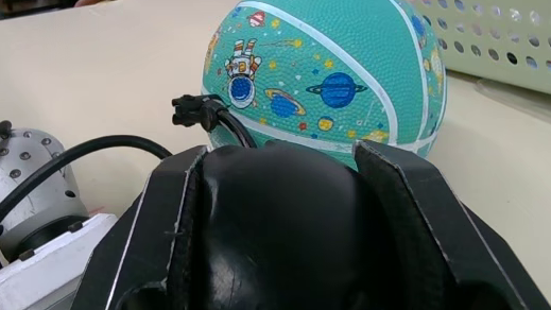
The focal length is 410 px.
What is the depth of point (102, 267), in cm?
6.0
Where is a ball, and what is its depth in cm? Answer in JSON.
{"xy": [323, 61], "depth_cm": 23.4}
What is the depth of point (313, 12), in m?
0.245
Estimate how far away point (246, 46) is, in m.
0.256
